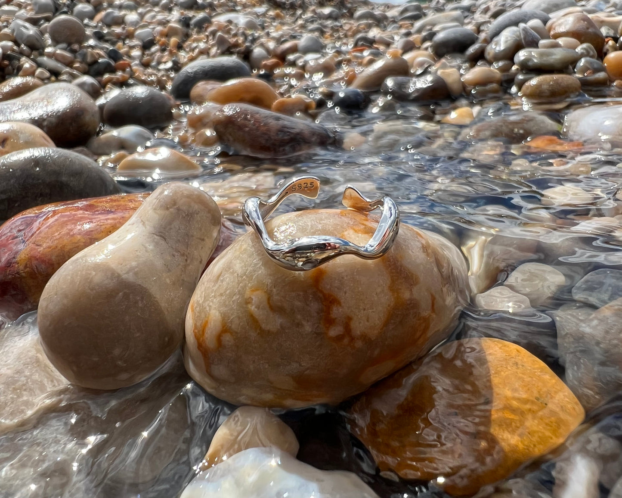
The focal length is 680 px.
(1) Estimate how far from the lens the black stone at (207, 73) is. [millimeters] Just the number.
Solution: 249
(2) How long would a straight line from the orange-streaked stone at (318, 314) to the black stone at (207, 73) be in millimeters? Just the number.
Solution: 176
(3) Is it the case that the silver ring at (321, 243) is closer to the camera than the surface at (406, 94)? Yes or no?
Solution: Yes
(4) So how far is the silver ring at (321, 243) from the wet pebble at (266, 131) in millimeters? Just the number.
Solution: 93
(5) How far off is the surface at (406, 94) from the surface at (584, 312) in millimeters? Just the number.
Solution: 128
